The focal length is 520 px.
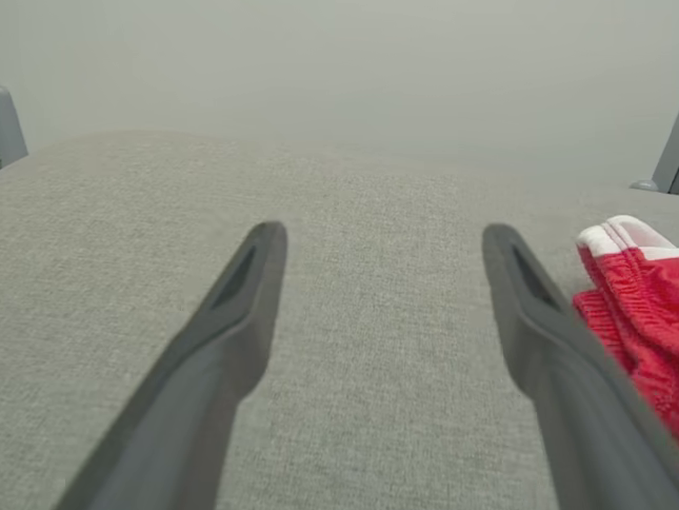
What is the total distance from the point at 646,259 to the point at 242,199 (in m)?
0.24

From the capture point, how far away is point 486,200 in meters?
0.35

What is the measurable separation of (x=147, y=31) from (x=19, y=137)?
33.4 cm

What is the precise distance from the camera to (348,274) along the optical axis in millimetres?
282

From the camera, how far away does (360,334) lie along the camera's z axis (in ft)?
0.81

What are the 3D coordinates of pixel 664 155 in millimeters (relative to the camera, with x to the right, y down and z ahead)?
(432, -131, 631)

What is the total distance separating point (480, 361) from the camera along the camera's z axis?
232 millimetres

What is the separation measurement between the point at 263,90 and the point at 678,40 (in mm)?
538

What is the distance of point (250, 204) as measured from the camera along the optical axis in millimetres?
340

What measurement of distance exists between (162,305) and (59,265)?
2.80 inches

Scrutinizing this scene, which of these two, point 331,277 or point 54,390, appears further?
point 331,277

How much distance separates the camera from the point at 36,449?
0.20 meters

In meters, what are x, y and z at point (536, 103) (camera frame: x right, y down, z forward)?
(0.257, -0.197, 0.634)

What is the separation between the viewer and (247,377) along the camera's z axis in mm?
86

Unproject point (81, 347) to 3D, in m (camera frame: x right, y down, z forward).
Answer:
(-0.112, 0.039, 0.244)

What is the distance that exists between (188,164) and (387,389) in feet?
0.82

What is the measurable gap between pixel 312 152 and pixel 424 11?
30.9 cm

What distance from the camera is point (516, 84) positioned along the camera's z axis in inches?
24.66

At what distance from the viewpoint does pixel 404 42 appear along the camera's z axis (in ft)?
2.08

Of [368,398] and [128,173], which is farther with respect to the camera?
[128,173]

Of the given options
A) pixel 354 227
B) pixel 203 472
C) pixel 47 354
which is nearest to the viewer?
pixel 203 472

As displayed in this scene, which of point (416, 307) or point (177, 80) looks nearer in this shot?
point (416, 307)

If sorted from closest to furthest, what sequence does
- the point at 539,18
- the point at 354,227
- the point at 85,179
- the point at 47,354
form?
the point at 47,354
the point at 354,227
the point at 85,179
the point at 539,18
